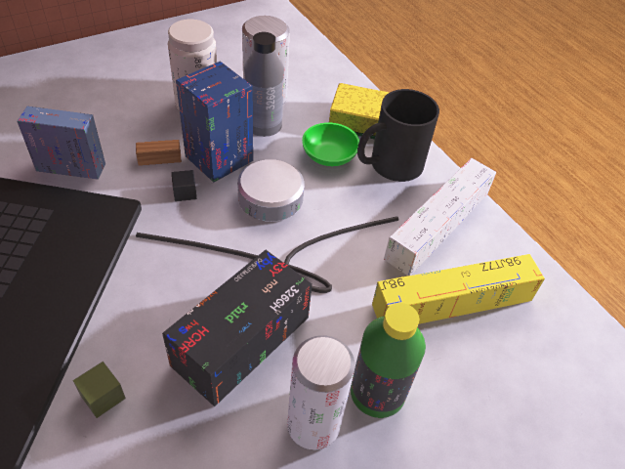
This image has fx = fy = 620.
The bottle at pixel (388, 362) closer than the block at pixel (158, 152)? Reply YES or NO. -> YES
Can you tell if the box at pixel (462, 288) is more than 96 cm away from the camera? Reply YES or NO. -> NO
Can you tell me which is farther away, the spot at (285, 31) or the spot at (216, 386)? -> the spot at (285, 31)
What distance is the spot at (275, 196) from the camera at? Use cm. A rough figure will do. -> roughly 77 cm
